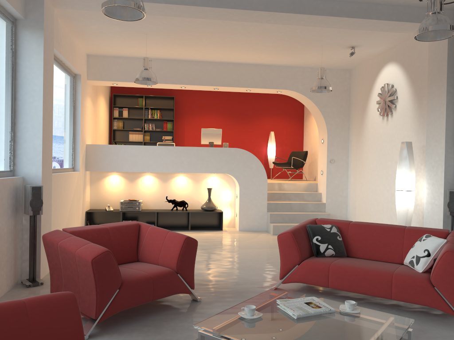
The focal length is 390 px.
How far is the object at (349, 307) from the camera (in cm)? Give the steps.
Edges: (339, 307), (360, 308)
True size ≈ 15.9 cm
Size in pixels = √((360 - 339)² + (308 - 307)²) = 21 px
Depth = focal length · true size / size in pixels = 390 · 15.9 / 21 = 295.3 cm
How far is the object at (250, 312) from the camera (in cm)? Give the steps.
Edges: (238, 313), (262, 313)
True size ≈ 17.5 cm
Size in pixels = 262 - 238 = 24 px
Depth = focal length · true size / size in pixels = 390 · 17.5 / 24 = 284.4 cm
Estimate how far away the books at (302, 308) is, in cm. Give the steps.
Edges: (276, 300), (334, 311)
True size ≈ 45.5 cm
Size in pixels = √((334 - 276)² + (311 - 300)²) = 59 px
Depth = focal length · true size / size in pixels = 390 · 45.5 / 59 = 300.8 cm
